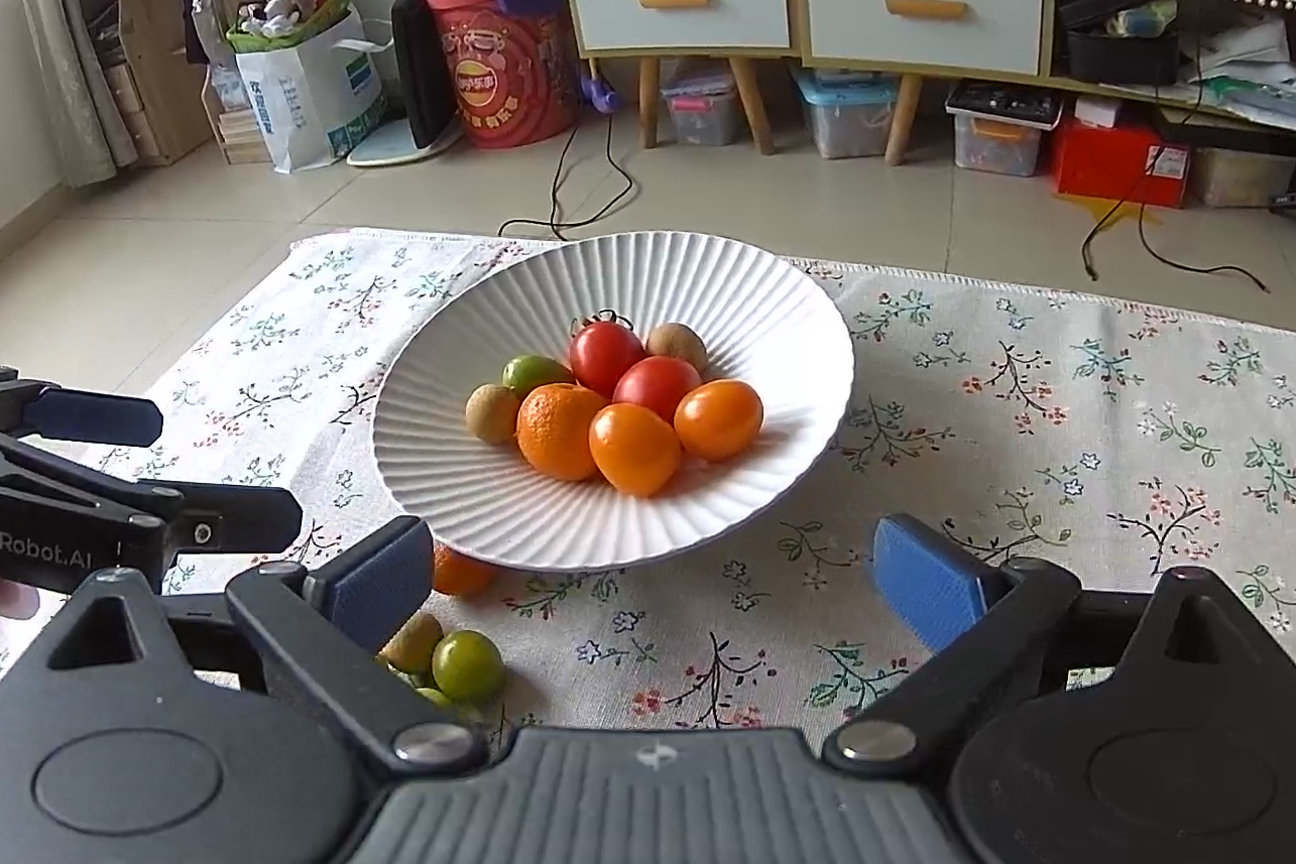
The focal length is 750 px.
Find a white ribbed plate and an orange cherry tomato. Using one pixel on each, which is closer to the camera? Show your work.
White ribbed plate: at (769, 326), depth ≈ 34.4 cm
Orange cherry tomato: at (718, 417), depth ≈ 28.3 cm
Comparison: 28.3 < 34.4
Closer: orange cherry tomato
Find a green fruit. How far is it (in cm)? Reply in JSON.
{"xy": [466, 667], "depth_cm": 24.1}
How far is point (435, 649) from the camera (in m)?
0.250
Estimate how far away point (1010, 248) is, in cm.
97.8
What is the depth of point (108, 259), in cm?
145.4
